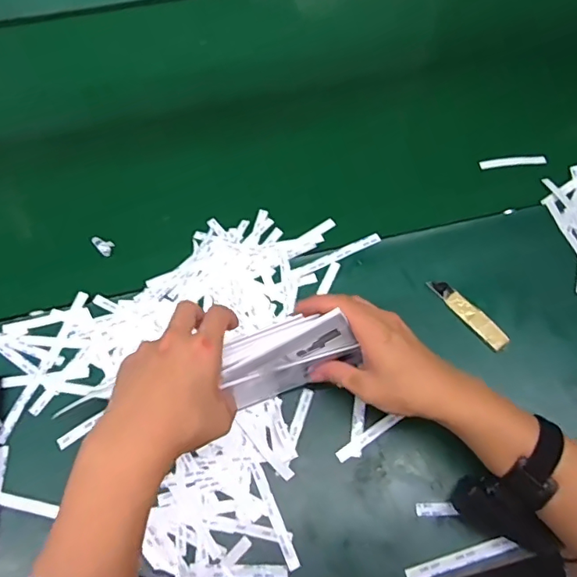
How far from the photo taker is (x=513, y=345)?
1.791ft

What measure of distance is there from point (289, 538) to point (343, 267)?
0.940ft

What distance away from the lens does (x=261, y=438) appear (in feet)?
1.65

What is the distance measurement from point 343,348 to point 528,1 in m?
0.84

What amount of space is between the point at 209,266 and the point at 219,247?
2.7cm

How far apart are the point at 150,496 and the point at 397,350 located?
0.734ft

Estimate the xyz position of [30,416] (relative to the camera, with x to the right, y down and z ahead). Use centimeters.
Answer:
(-26.4, 13.1, 52.7)

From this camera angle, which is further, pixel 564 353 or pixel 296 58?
pixel 296 58

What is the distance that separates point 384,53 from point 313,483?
0.89 metres

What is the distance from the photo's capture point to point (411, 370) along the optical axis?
0.43 meters

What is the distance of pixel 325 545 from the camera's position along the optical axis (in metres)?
0.47

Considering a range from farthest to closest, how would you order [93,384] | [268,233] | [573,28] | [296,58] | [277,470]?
[296,58]
[573,28]
[268,233]
[93,384]
[277,470]

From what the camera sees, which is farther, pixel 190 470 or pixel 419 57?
pixel 419 57

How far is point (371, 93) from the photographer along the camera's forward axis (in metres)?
1.09

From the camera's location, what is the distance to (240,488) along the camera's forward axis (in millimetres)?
487

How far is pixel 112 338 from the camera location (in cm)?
55.3

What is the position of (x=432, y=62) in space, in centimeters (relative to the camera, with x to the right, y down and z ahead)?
(29.7, -46.2, 101.1)

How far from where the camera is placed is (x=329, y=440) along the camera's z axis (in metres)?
0.50

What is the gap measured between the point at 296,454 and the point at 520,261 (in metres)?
0.34

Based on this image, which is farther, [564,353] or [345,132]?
[345,132]

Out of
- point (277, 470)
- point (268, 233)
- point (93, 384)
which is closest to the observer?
point (277, 470)

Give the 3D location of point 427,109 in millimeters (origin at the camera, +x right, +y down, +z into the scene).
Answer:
(303, -389, 1074)

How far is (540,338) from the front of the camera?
0.54 meters
